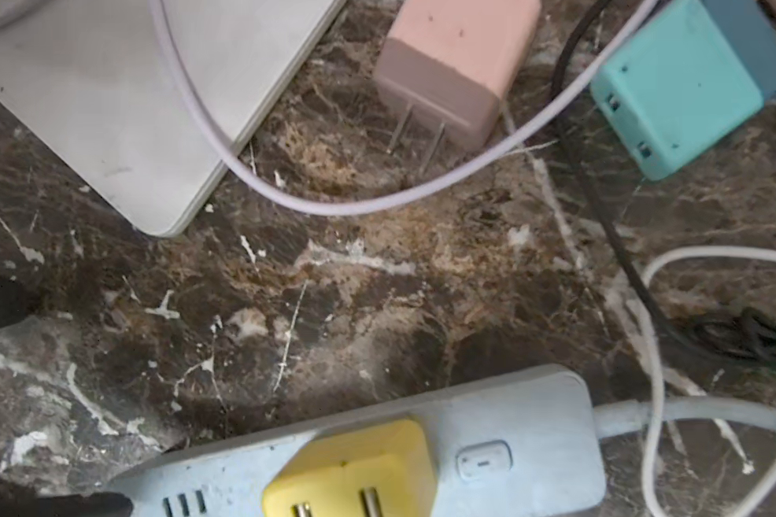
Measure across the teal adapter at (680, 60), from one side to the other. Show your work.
True size: about 4.0 cm
Opposite edges: (650, 20), (732, 129)
Size in the image = sqrt((732 - 650)^2 + (129 - 20)^2) = 136 px
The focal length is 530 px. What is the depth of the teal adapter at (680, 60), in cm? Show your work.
Depth = focal length * true size / size in the image = 530 * 4.0 / 136 = 15.6 cm
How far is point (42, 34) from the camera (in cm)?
19.0
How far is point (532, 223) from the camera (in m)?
0.196
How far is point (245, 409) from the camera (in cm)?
21.1
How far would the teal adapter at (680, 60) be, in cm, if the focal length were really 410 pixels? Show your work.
Depth = focal length * true size / size in the image = 410 * 4.0 / 136 = 12.1 cm
